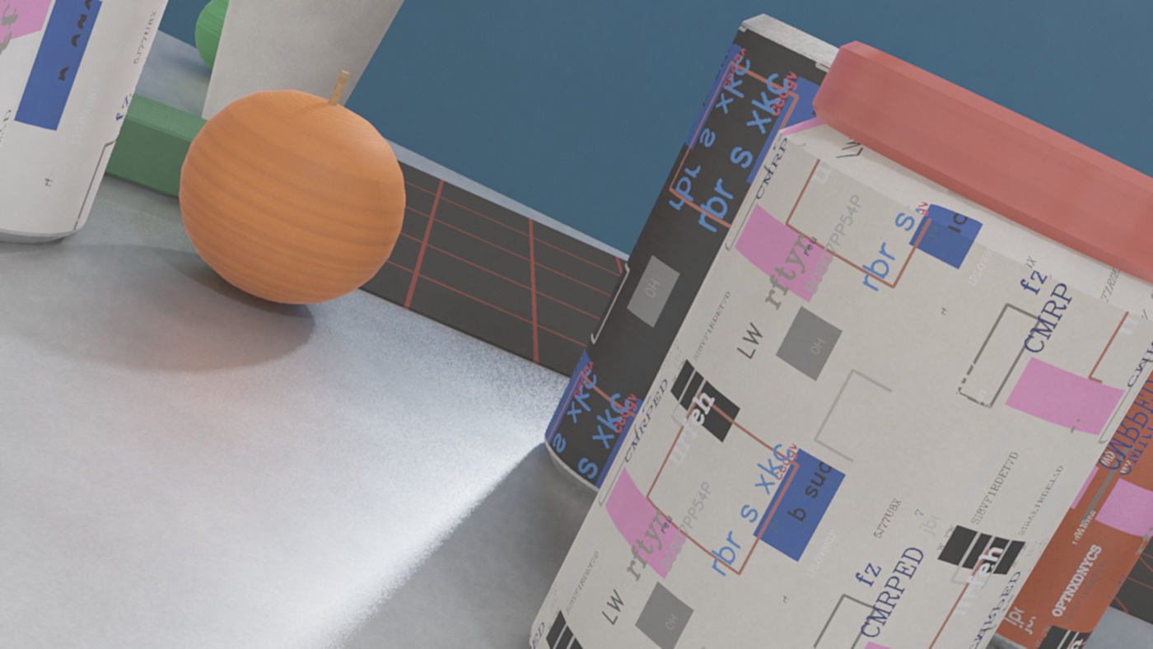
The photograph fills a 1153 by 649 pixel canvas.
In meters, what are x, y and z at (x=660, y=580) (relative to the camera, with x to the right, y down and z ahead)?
(0.015, 0.044, 0.240)

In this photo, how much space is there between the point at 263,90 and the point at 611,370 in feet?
0.807

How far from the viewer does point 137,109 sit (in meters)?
0.451

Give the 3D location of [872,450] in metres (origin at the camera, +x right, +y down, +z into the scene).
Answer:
(0.048, 0.020, 0.222)

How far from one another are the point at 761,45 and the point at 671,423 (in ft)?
0.447

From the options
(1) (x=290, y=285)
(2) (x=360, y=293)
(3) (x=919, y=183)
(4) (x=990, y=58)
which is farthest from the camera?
(4) (x=990, y=58)

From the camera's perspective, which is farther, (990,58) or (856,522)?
(990,58)

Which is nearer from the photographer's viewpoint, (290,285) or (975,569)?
(975,569)

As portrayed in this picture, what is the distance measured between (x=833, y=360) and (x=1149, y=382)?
0.197 meters

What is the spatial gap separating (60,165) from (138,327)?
4.8cm

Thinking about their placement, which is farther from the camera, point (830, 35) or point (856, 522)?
point (830, 35)

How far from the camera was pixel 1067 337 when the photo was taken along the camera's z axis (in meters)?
0.217

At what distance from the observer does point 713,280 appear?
250 millimetres

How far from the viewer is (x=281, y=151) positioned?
37.4 centimetres

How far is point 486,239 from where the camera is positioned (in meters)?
0.595

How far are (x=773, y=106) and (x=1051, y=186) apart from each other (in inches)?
5.35

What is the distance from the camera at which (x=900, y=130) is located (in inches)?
8.72

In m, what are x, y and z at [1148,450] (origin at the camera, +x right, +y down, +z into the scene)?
(0.159, 0.035, 0.385)

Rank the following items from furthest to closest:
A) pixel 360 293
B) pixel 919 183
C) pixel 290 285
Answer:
pixel 360 293
pixel 290 285
pixel 919 183

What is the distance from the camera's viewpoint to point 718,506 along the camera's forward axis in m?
0.233

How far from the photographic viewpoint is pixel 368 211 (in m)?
0.384

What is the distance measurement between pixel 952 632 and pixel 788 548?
0.034 m

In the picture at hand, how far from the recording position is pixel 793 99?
34.0cm
